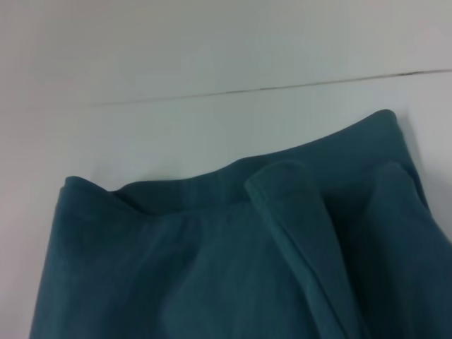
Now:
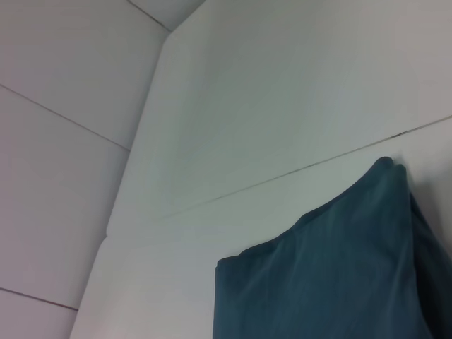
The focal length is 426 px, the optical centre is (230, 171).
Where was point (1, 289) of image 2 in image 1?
out of view
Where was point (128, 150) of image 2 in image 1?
out of view
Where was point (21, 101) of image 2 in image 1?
out of view
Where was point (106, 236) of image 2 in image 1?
out of view
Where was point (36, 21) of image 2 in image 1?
out of view
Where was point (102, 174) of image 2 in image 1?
out of view
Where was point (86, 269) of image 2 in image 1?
out of view
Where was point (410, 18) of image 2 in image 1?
out of view
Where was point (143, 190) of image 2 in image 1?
out of view
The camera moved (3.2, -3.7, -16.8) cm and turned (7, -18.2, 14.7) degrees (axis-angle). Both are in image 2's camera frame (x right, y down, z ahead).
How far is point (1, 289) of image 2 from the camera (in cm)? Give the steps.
Match in image 1: out of view, so can't triangulate
Estimated depth ≈ 80.5 cm
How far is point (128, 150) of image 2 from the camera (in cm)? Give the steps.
Match in image 1: out of view, so can't triangulate
Estimated depth ≈ 102.5 cm
